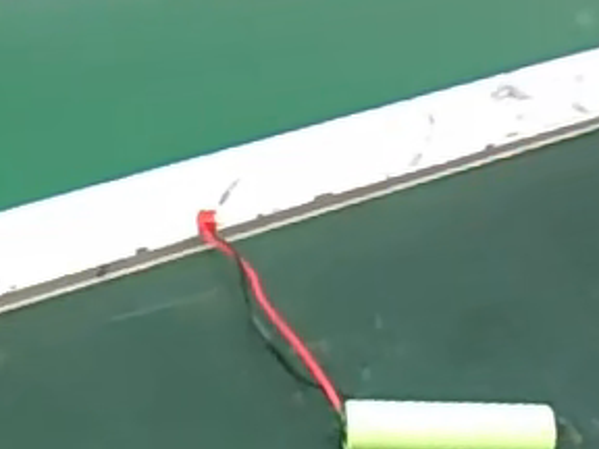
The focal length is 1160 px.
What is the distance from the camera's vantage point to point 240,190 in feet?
1.250

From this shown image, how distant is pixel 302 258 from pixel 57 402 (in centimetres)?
8.9

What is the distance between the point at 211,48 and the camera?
3.271ft

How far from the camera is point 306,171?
391 millimetres

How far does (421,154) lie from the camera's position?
15.92 inches

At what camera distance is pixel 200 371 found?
0.319 meters

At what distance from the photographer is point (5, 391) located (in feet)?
1.003

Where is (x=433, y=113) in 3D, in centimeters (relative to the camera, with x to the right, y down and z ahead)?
(4.7, -4.0, 42.7)

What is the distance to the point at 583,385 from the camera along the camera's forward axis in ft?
1.061

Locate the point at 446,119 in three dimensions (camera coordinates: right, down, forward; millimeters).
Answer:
(51, -37, 424)

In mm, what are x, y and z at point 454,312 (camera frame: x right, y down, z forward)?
(44, 26, 349)

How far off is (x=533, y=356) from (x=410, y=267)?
4.8 cm

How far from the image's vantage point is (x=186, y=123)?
102.4 centimetres

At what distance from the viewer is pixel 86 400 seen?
0.306 metres

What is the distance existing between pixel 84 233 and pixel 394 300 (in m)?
0.096
